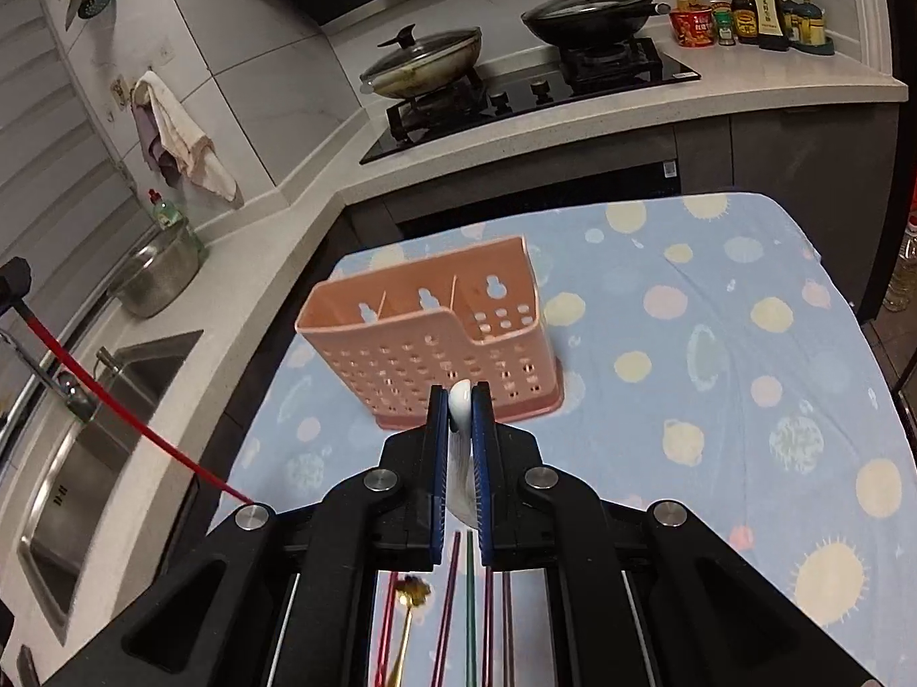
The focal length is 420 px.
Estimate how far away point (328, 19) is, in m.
0.998
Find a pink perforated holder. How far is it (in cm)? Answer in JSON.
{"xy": [444, 319], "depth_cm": 27.4}
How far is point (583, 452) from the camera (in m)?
0.305
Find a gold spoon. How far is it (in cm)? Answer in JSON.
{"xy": [411, 590], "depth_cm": 25.1}
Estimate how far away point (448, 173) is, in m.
0.770
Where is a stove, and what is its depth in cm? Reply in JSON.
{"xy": [474, 101], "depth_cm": 91.1}
